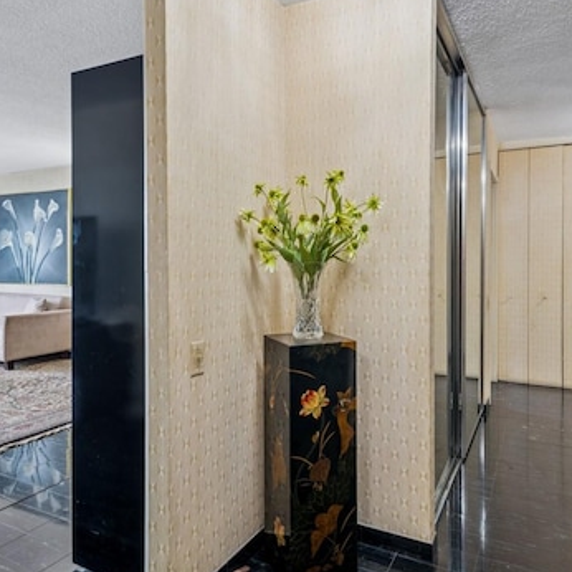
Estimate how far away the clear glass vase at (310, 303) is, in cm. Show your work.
Opposite edges: (308, 273), (307, 341)
Real size ≈ 28.7 cm
Apparent size = √((308 - 307)² + (341 - 273)²) = 68 px
Focal length ≈ 520 px
Distance from the camera = focal length × real size / apparent size = 520 × 28.7 / 68 = 219.5 cm
